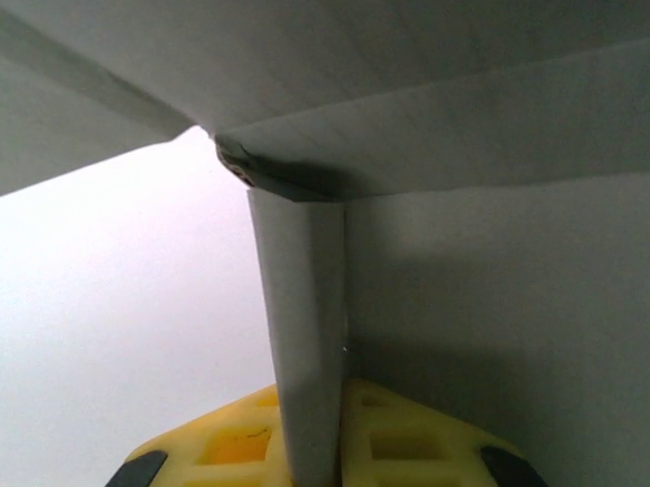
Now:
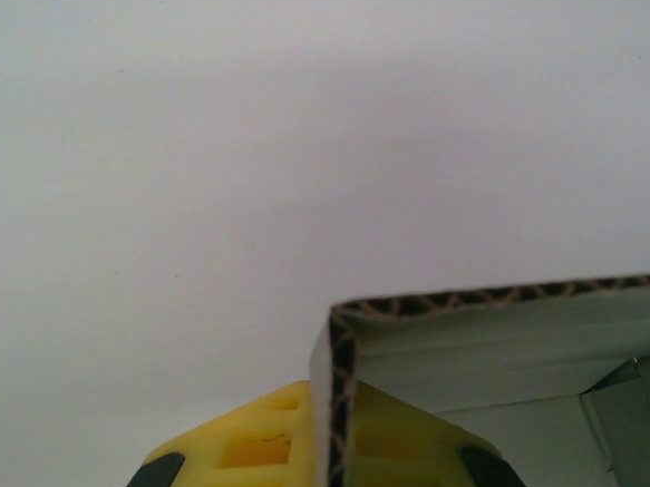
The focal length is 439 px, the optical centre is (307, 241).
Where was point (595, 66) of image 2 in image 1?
out of view
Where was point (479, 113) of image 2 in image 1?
out of view
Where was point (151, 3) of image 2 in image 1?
out of view
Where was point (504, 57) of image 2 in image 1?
out of view
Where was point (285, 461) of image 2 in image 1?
on the gripper
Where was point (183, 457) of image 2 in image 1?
on the gripper
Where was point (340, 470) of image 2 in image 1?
on the gripper
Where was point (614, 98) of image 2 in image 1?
out of view
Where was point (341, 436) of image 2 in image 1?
on the gripper
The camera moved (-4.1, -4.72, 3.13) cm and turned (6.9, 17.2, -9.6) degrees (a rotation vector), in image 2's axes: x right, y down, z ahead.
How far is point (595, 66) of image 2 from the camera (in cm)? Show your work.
Match in image 1: out of view, so can't triangulate
Estimated depth ≈ 33.0 cm
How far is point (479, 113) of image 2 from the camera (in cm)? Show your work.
Match in image 1: out of view, so can't triangulate
Estimated depth ≈ 29.9 cm
